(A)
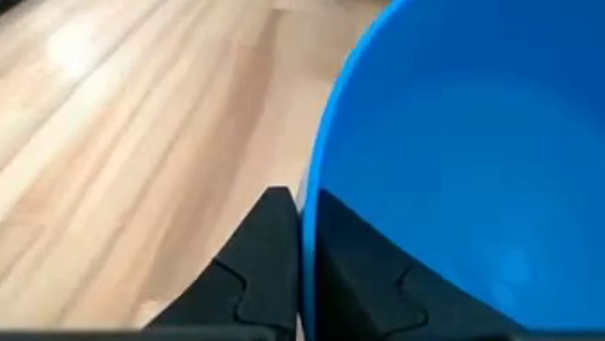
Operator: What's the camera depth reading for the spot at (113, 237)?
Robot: The distance from the camera to the spot at (113, 237) comes out to 318 mm.
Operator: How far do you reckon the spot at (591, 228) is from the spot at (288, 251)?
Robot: The straight-line distance between the spot at (591, 228) and the spot at (288, 251) is 102 mm.
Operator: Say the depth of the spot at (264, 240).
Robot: From the lens, the spot at (264, 240) is about 84 mm away.
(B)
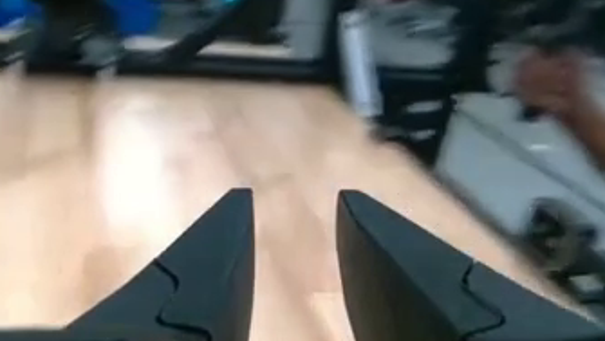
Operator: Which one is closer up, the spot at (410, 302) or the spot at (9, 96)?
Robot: The nearer to the camera, of the spot at (410, 302) and the spot at (9, 96), is the spot at (410, 302).
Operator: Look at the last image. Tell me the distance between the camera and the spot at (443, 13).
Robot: The z-distance from the camera to the spot at (443, 13) is 850 mm.
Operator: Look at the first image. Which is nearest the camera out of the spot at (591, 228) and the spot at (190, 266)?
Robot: Between the spot at (591, 228) and the spot at (190, 266), the one more in the foreground is the spot at (591, 228).
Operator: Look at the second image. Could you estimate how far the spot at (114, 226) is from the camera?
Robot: From the lens, the spot at (114, 226) is about 416 mm away.
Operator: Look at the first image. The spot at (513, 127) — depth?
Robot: Relative to the camera, the spot at (513, 127) sits at a depth of 150 mm.
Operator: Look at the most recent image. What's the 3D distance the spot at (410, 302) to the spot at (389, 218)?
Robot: The actual distance between the spot at (410, 302) and the spot at (389, 218) is close to 22 mm.
